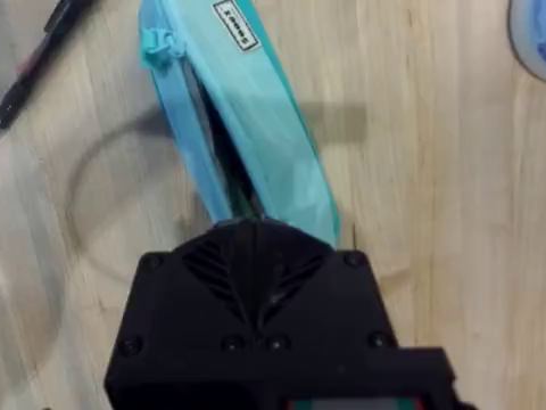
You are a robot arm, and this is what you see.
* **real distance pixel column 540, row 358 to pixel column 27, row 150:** 47.3 centimeters
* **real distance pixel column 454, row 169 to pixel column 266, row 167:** 19.1 centimeters
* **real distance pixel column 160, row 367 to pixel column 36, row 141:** 24.8 centimeters
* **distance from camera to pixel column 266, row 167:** 22.5 centimeters
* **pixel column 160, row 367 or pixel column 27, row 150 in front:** pixel column 160, row 367
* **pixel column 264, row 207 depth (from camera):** 22.0 centimeters
